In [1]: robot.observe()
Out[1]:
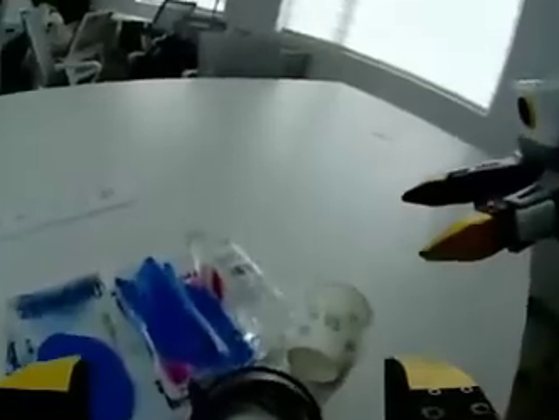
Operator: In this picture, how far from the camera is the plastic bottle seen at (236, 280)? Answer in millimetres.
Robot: 398 mm
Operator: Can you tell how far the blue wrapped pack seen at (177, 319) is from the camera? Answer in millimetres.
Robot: 323 mm
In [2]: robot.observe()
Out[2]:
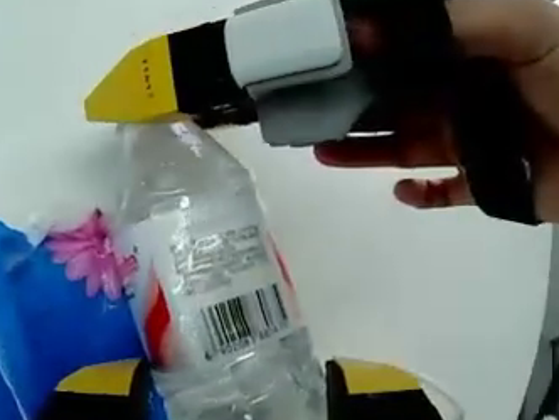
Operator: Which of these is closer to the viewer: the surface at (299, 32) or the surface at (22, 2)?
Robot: The surface at (299, 32)
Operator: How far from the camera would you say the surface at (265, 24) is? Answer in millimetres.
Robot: 83 mm
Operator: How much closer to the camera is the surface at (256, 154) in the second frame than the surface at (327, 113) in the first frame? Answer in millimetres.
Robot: 798 mm
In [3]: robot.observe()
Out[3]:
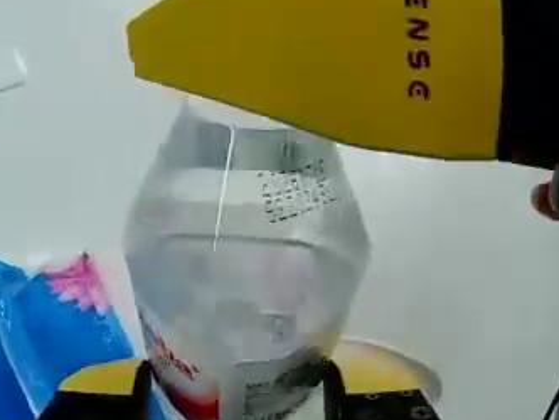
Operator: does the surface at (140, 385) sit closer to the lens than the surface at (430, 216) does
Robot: Yes
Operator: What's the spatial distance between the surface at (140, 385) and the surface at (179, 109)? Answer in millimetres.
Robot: 218 mm
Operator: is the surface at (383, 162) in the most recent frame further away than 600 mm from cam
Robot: No
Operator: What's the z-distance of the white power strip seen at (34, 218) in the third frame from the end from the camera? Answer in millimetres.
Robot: 392 mm
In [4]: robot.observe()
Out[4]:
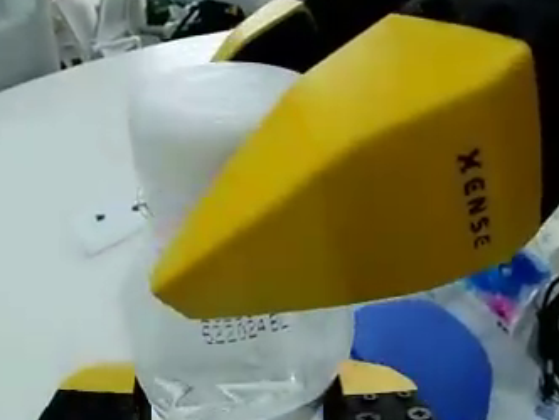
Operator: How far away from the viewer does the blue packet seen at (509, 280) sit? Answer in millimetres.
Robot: 242 mm
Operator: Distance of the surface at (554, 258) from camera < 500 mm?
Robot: Yes
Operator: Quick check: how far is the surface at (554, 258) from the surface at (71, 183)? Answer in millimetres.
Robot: 487 mm
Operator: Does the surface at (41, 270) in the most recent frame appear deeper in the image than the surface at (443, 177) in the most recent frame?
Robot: Yes
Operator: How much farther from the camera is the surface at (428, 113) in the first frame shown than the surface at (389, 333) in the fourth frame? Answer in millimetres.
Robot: 1871 mm
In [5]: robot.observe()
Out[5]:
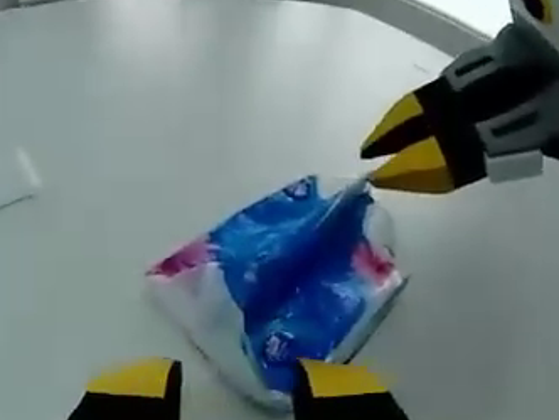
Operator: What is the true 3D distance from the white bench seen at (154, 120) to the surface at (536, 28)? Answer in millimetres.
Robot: 302 mm
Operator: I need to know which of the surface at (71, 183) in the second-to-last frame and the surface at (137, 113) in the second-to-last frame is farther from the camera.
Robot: The surface at (71, 183) in the second-to-last frame
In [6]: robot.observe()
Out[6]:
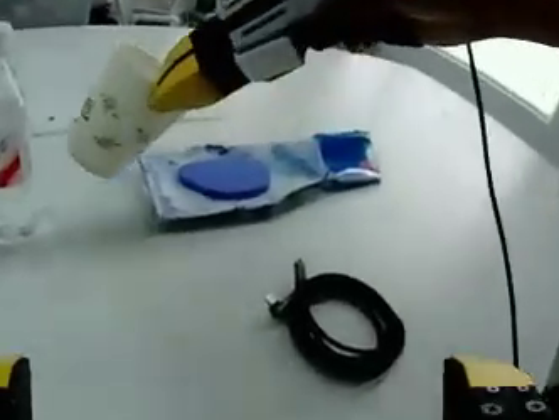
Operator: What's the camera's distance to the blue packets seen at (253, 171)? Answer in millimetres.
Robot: 399 mm
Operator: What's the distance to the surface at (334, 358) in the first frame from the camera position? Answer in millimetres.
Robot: 310 mm
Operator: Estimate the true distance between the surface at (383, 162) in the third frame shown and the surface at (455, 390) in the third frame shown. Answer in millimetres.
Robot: 204 mm
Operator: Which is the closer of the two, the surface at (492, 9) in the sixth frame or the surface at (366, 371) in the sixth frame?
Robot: The surface at (492, 9) in the sixth frame
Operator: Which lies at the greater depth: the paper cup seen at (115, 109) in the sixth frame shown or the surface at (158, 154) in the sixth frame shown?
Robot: The surface at (158, 154) in the sixth frame shown
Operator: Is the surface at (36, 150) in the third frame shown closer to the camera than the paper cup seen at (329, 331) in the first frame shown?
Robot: Yes
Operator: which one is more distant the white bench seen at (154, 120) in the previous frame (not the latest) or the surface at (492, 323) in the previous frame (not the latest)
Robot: The white bench seen at (154, 120) in the previous frame (not the latest)
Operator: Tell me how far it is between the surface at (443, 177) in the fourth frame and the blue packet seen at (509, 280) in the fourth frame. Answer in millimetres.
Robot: 270 mm
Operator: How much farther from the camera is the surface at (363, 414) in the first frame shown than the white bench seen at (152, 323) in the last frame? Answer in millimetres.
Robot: 44 mm
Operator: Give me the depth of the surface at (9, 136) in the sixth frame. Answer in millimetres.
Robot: 196 mm
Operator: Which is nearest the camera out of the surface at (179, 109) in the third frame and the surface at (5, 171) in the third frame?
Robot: The surface at (5, 171) in the third frame
